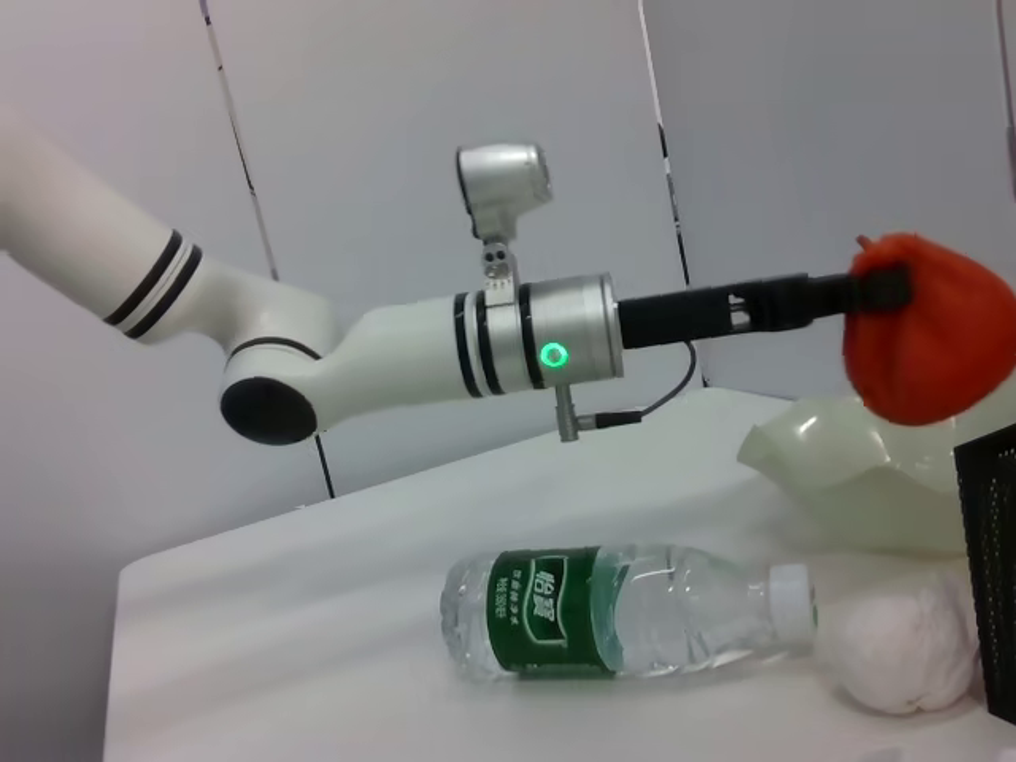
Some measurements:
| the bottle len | 17.5 cm |
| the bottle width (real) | 5.8 cm |
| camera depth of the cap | 42.5 cm |
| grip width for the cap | 1.8 cm |
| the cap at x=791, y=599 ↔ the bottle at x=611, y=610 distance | 7.9 cm |
